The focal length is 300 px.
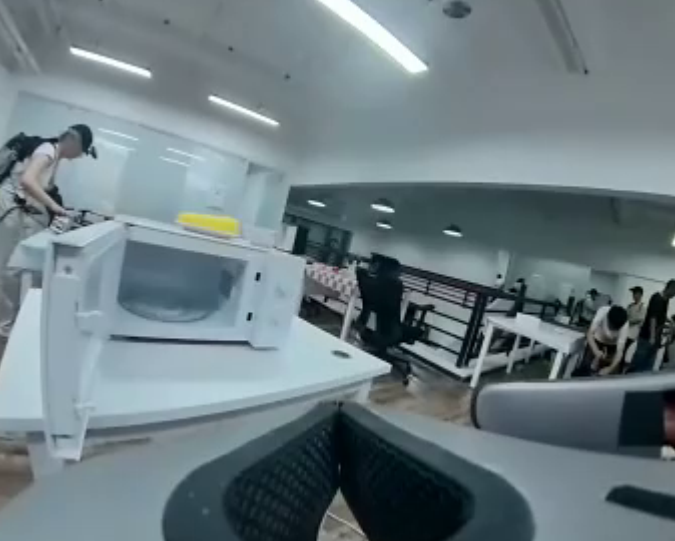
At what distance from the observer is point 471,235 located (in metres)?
5.707

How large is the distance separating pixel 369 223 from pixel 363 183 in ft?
6.019

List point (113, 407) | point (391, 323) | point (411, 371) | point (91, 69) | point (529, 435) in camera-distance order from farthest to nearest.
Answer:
1. point (91, 69)
2. point (411, 371)
3. point (391, 323)
4. point (113, 407)
5. point (529, 435)

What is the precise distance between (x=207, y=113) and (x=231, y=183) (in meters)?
1.421

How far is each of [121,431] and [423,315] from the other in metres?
2.549

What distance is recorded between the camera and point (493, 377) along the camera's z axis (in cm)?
327.9

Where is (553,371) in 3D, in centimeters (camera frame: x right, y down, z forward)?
(191.1, 91.2, 229.1)

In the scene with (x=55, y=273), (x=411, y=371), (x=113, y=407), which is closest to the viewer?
(x=55, y=273)

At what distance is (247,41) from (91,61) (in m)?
2.849

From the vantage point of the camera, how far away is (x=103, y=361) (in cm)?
46.8

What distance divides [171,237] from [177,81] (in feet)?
19.064

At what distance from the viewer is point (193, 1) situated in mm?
2884

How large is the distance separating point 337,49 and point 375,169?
70.72 inches

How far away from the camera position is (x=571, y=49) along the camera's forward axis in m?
1.997

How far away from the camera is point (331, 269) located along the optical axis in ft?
11.008

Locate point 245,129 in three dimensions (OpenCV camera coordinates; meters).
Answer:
(-1.830, -2.796, 5.509)

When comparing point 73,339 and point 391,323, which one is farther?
point 391,323

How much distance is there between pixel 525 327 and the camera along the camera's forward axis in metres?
2.742

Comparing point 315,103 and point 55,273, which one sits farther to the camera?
point 315,103

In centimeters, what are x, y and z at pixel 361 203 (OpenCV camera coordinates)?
(48.9, -136.7, 603.8)

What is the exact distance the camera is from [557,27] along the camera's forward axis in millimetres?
1839

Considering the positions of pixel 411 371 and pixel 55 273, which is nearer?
pixel 55 273

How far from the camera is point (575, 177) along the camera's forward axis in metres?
2.371
